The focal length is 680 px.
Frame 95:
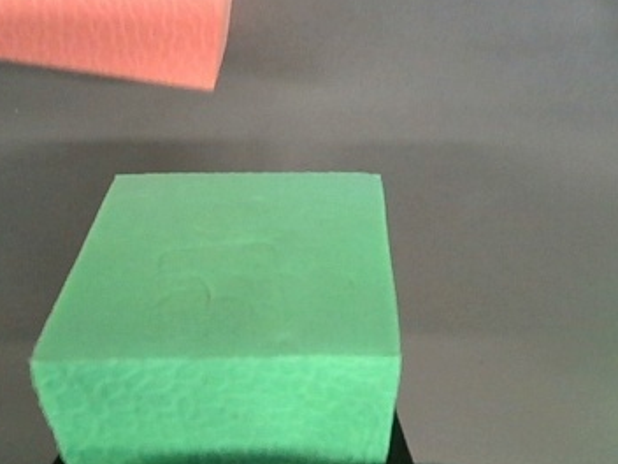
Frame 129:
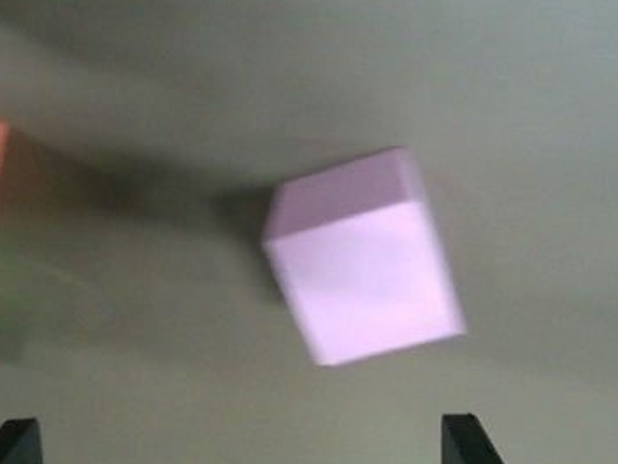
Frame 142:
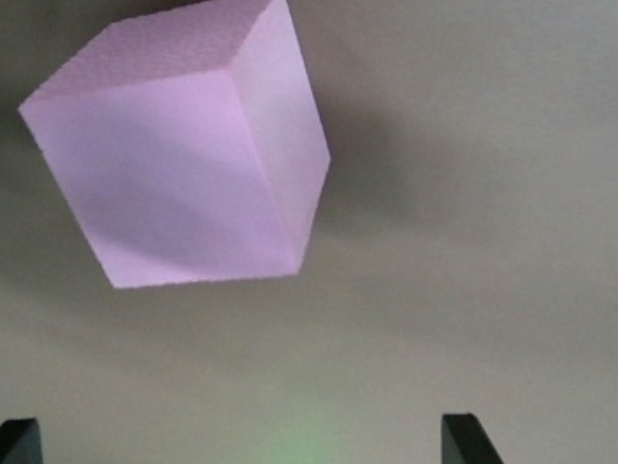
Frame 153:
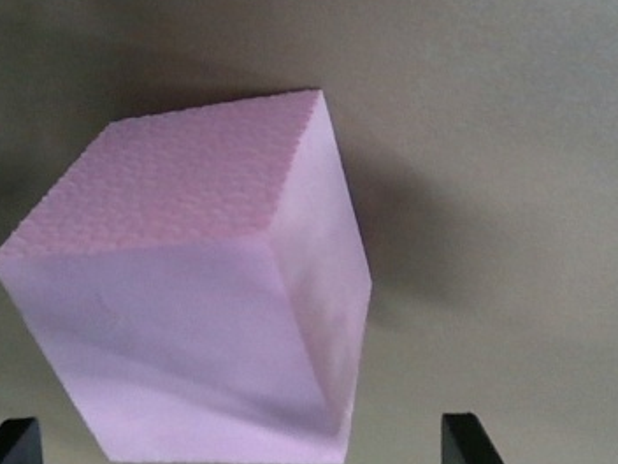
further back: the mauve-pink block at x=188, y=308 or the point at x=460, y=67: point at x=460, y=67
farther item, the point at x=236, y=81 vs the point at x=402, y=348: point at x=402, y=348
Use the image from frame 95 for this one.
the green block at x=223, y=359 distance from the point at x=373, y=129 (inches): 6
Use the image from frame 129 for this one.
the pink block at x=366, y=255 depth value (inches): 10
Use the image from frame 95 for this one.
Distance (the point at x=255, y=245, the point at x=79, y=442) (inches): 2
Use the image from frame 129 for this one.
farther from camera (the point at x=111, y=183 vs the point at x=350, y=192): point at x=111, y=183
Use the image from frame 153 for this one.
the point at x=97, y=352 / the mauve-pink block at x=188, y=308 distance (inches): 1
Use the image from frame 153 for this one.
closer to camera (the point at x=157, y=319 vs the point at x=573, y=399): point at x=157, y=319
